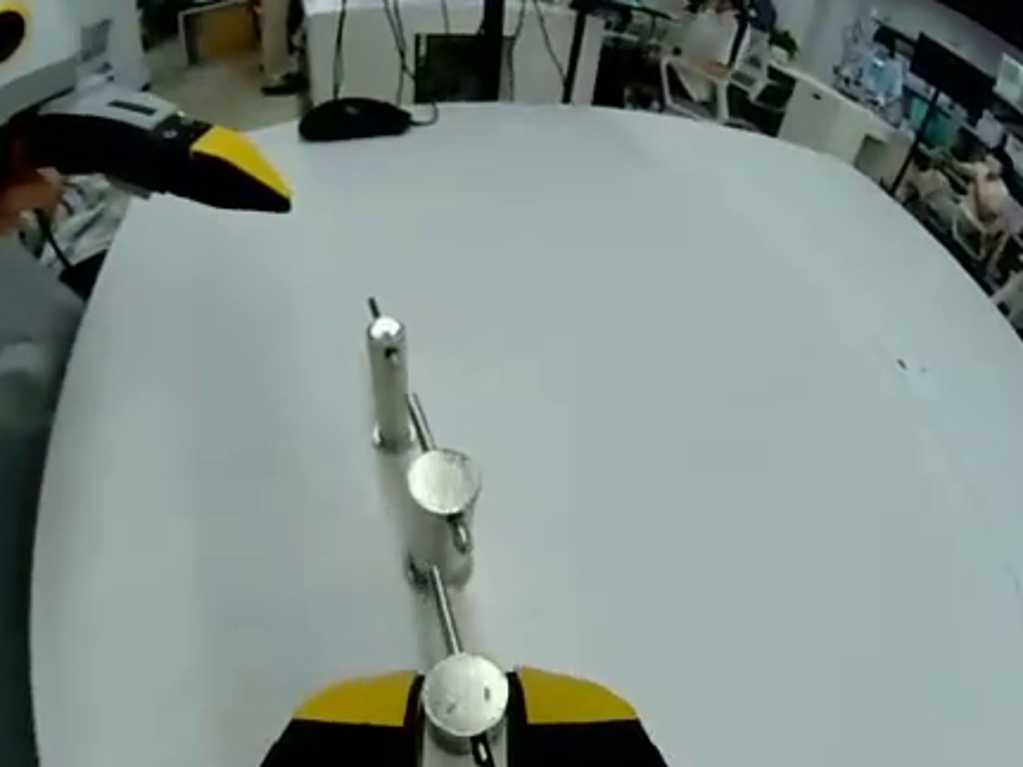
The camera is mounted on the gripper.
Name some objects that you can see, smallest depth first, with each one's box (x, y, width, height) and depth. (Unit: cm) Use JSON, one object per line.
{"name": "black computer mouse", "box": [299, 97, 114, 45], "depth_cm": 39.7}
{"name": "gray office chair", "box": [660, 52, 69, 71], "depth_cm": 166.4}

